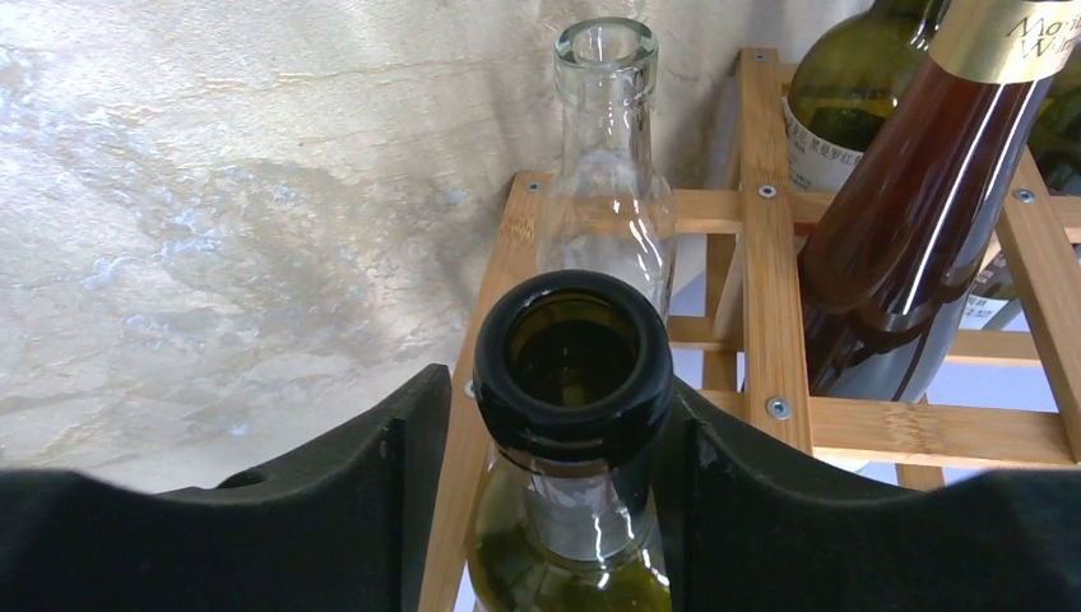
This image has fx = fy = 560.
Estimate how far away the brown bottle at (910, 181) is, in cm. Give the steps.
Physical size ~ 4.7 cm
Opposite edges: (861, 160), (998, 219)
Size in pixels = sqrt((998 - 861)**2 + (219 - 160)**2) = 149 px
Depth = focal length * physical size / size in pixels = 560 * 4.7 / 149 = 17.7 cm
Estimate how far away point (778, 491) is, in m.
0.063
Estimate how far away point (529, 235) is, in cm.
24.1
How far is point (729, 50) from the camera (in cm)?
29.8
